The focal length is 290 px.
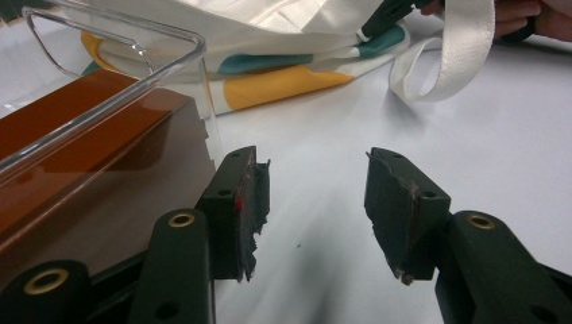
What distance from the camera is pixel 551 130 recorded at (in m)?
0.19

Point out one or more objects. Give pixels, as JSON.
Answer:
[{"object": "clear tray", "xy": [122, 81]}]

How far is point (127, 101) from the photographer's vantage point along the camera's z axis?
73 mm

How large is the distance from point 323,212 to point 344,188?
0.064ft

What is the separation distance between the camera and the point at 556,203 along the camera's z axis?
5.84 inches

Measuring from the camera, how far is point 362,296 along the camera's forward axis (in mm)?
117

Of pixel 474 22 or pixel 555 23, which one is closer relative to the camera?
pixel 474 22

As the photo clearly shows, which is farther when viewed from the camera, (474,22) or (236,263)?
(474,22)

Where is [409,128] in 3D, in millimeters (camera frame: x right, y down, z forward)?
(79, -21, 187)

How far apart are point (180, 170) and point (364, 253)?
0.280ft

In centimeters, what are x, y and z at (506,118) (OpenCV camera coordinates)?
(14.9, -3.0, 19.6)

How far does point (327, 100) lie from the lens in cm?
20.7

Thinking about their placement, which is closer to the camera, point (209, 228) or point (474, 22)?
point (209, 228)

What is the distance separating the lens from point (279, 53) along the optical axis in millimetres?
178

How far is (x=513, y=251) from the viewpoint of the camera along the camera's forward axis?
58mm

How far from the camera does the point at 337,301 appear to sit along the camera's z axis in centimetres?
11.5

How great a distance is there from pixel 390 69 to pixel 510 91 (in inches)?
3.49

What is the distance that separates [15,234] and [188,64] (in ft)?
0.20
